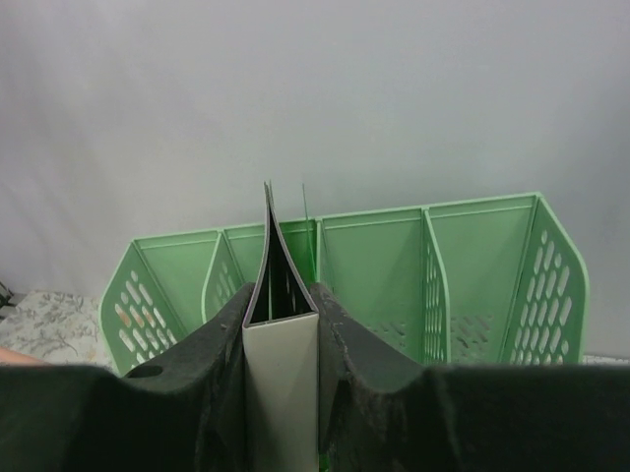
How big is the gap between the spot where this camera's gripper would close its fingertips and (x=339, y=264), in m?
0.22

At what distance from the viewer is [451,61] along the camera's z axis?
32.8 cm

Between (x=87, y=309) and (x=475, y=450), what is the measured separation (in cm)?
77.6

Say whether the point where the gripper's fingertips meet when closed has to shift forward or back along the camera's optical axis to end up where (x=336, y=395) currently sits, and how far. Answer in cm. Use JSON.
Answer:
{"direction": "back", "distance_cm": 7.1}

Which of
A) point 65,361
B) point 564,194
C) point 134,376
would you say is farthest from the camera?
point 65,361

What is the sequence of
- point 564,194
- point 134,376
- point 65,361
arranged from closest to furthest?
point 134,376 < point 564,194 < point 65,361

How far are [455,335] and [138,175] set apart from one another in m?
0.39

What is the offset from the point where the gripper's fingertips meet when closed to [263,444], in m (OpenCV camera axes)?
(-0.003, 0.036, -0.037)

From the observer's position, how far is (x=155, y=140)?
44.2cm

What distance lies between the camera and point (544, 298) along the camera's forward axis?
32.2 centimetres

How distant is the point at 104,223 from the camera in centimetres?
55.9

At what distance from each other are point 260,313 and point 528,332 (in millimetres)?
317

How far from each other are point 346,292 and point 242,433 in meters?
0.29

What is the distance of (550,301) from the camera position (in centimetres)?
31.2

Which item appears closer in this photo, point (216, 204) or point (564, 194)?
point (564, 194)

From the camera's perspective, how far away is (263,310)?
126 millimetres

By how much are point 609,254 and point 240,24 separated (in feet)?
1.28

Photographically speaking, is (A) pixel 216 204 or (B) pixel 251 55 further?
(A) pixel 216 204

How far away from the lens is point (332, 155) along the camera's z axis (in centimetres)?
40.7

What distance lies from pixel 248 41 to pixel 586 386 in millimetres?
369

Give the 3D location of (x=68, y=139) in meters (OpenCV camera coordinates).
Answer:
(-0.284, -0.112, 0.469)

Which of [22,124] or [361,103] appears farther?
[22,124]

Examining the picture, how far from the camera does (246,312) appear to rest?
4.48 inches

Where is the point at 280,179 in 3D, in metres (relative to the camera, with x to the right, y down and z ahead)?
(-0.037, -0.058, 0.440)

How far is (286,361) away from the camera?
107 mm

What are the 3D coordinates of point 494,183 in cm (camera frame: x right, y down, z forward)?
(15.8, -4.7, 38.8)

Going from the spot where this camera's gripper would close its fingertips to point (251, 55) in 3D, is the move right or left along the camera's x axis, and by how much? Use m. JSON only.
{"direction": "left", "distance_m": 0.043}
